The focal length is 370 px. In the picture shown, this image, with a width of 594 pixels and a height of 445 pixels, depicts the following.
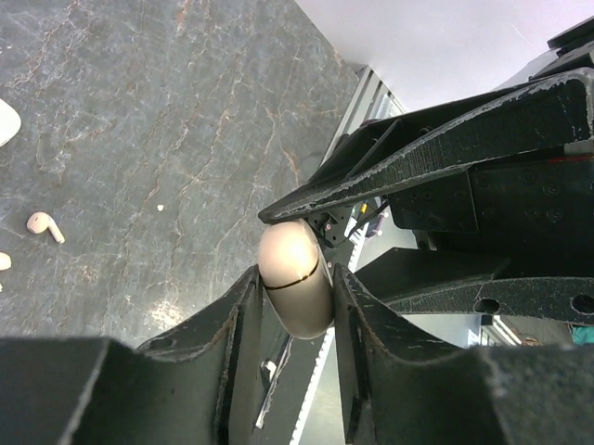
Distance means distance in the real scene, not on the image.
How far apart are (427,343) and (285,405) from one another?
39.7cm

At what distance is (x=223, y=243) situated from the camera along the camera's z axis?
1.391 ft

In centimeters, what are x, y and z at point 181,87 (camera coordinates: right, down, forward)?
(-14.6, -16.6, 43.7)

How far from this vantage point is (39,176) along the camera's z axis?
1.052 ft

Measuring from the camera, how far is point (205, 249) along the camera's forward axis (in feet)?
1.338

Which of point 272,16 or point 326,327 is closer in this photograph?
point 326,327

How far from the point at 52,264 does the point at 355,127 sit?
502mm

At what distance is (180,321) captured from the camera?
370 mm

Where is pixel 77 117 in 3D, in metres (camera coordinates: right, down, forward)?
(-0.220, -0.105, 0.353)

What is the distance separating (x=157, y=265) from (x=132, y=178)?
3.70 inches

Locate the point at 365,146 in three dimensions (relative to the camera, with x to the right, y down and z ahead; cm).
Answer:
(3.2, -3.9, 18.2)

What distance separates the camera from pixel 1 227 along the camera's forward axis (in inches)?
11.61

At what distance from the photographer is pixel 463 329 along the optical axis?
0.678m

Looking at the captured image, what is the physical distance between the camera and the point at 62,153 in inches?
13.25

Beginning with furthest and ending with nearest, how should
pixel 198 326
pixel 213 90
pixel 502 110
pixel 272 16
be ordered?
pixel 272 16, pixel 213 90, pixel 502 110, pixel 198 326

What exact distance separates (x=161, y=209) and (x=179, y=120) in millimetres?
113

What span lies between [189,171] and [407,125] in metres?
0.306

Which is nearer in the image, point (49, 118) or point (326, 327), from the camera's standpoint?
point (326, 327)

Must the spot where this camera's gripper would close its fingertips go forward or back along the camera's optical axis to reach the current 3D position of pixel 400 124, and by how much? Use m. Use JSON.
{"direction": "forward", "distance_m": 0.023}

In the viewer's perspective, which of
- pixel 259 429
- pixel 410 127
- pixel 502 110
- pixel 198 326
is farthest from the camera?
pixel 259 429

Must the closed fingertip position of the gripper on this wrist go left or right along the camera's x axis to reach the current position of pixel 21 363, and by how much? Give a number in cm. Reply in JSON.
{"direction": "left", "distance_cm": 2.4}

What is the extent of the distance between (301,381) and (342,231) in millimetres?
220

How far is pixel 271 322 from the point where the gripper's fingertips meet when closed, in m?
0.306

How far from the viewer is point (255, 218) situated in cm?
46.3

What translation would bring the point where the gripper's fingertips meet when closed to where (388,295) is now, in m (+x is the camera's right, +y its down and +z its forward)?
(0.038, 0.012, 0.005)

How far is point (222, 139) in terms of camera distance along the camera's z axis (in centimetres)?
45.8

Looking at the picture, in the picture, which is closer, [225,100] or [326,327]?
[326,327]
